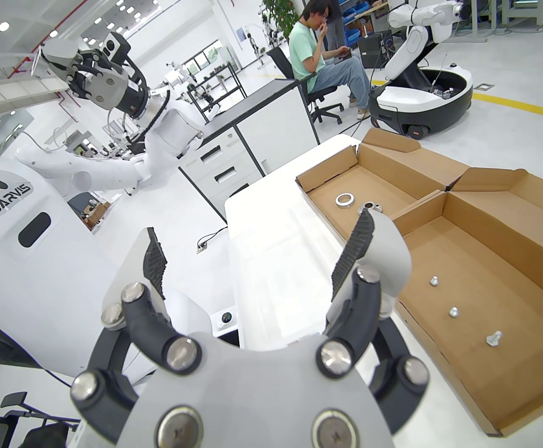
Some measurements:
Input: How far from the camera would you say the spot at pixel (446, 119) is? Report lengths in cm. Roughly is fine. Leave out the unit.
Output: 140
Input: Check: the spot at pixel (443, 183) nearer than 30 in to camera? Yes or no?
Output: yes
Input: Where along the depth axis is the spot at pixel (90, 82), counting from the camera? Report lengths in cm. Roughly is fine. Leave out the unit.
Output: 32
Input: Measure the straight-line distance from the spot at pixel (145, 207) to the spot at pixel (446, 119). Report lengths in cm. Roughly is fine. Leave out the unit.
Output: 414
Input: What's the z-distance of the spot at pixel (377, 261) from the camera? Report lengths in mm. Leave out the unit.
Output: 82
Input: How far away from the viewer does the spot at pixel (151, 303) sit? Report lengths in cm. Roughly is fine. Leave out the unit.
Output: 7
